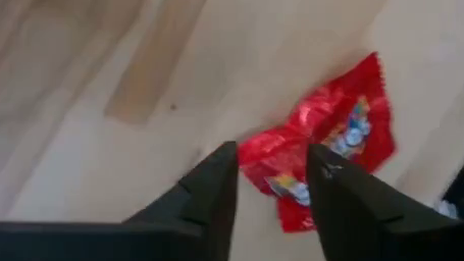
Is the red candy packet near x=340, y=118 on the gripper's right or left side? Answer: right
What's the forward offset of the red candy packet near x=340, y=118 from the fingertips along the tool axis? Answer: 5.3 cm
